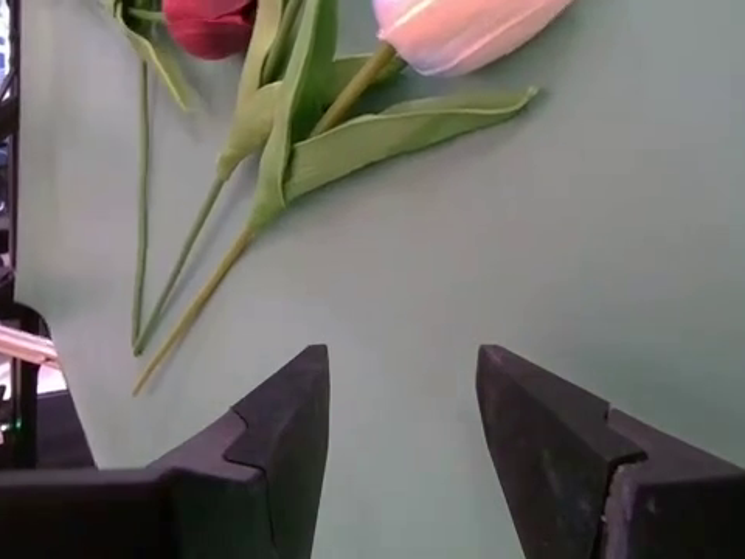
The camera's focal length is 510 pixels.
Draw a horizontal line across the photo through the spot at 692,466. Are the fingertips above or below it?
Above.
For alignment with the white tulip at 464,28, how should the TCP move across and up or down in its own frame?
10 mm right, 68 mm up.
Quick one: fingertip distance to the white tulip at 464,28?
72 mm.
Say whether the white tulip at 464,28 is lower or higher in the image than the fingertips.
Higher.
